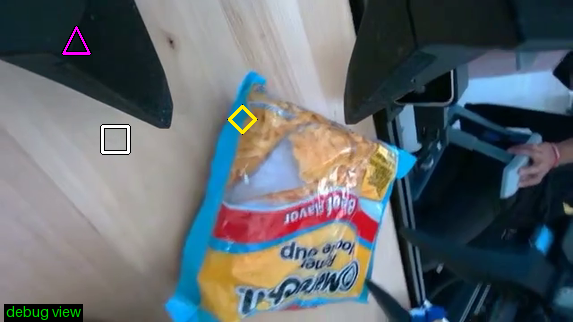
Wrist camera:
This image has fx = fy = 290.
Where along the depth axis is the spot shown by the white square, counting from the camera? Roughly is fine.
11 cm

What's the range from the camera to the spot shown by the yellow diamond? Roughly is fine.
13 cm

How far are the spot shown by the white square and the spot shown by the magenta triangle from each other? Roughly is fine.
5 cm

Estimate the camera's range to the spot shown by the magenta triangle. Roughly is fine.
6 cm

